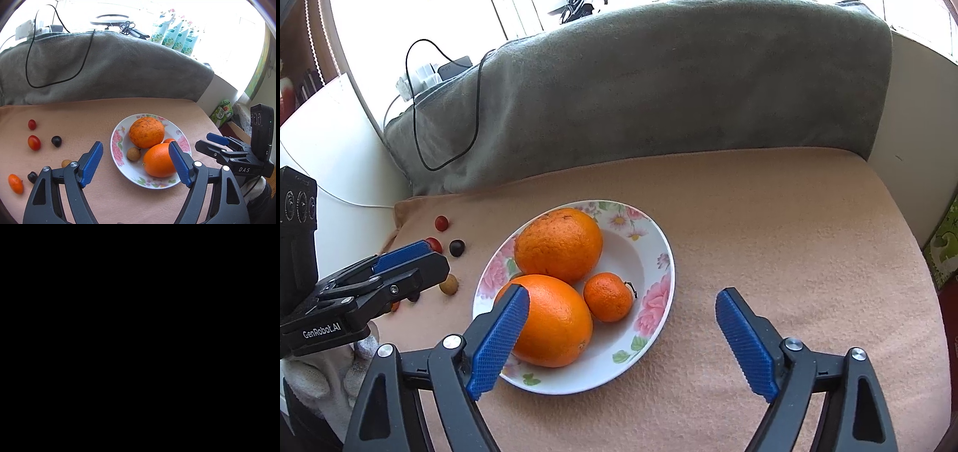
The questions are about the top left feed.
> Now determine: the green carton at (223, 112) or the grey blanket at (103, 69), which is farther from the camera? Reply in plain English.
The green carton is deeper.
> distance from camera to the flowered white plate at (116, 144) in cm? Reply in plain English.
It's about 19.3 centimeters away.
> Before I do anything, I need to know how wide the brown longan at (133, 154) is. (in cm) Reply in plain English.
Somewhere near 2.8 centimeters.
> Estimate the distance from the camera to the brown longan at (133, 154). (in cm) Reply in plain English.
Close to 18.8 centimeters.
